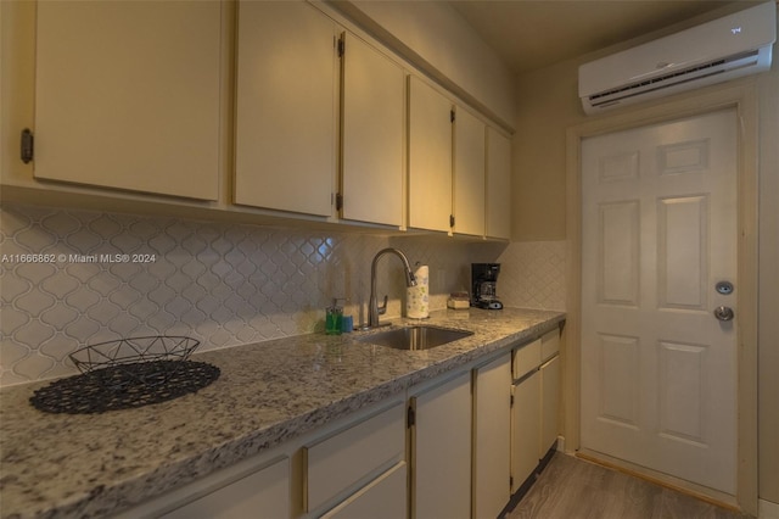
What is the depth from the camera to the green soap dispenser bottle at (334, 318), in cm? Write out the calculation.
Edge pixels: (334, 297), (333, 334)
Physical size parallel to the image plane ≈ 16.2 cm
Size in pixels = √((334 − 333)² + (334 − 297)²) = 37 px
Focal length ≈ 340 px
Depth = focal length × physical size ÷ size in pixels = 340 × 16.2 ÷ 37 = 148.9 cm
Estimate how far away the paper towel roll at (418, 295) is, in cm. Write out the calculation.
Edge pixels: (417, 266), (417, 319)
Physical size parallel to the image plane ≈ 29.2 cm
Size in pixels = 319 − 266 = 53 px
Depth = focal length × physical size ÷ size in pixels = 340 × 29.2 ÷ 53 = 187.3 cm
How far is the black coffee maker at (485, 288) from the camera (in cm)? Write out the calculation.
Edge pixels: (486, 262), (486, 309)
Physical size parallel to the image plane ≈ 33.4 cm
Size in pixels = 309 − 262 = 47 px
Depth = focal length × physical size ÷ size in pixels = 340 × 33.4 ÷ 47 = 241.6 cm
